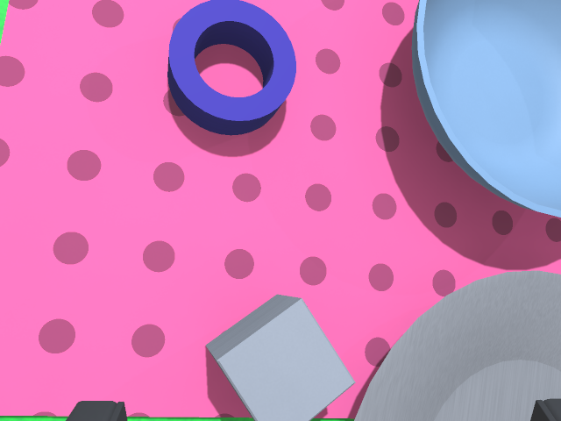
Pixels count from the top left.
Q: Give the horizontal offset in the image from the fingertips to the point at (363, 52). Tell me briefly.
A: It's 0.029 m right.
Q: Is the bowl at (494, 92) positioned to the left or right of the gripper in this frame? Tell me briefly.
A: I'm going with right.
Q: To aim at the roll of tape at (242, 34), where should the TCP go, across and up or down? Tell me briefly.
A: 0.027 m left and 0.078 m up, then it's aligned.
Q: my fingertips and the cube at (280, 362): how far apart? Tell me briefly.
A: It measures 0.051 m.
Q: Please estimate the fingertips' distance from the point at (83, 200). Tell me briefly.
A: Estimated at 0.125 m.
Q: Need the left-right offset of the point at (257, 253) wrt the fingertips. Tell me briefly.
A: Roughly 0.021 m left.
